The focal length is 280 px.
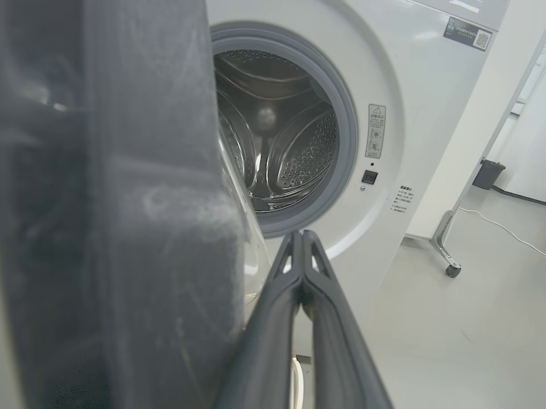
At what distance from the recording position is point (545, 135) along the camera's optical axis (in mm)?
2514

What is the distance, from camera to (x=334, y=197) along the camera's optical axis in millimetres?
458

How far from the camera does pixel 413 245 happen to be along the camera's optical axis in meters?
1.29

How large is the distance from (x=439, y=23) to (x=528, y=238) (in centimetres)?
209.5

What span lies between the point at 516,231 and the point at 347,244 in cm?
203.7

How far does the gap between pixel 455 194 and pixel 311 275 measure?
1.31 metres

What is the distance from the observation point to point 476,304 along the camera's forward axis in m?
0.97

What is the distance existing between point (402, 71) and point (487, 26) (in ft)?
0.39

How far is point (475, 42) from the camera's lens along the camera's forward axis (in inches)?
13.11

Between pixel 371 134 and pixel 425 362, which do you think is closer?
pixel 371 134

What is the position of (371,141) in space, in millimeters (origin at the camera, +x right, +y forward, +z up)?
(149, 414, 96)

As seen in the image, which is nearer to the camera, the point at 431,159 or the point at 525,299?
the point at 431,159

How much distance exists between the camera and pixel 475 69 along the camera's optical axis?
0.35 m

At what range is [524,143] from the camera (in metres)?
2.60

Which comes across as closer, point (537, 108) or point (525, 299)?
point (525, 299)

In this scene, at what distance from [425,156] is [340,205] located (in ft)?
0.50

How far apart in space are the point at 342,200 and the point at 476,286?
1.01 meters

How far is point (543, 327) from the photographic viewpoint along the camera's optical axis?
914mm

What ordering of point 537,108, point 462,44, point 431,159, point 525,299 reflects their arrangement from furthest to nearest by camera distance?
point 537,108
point 525,299
point 431,159
point 462,44

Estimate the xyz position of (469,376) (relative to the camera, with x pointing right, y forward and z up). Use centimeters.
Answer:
(51.6, 68.6, -45.7)

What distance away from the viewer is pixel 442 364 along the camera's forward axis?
706 millimetres

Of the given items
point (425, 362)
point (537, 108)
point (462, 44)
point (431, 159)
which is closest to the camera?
point (462, 44)

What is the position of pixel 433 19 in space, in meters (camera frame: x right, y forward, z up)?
(0.203, 0.328, 0.237)
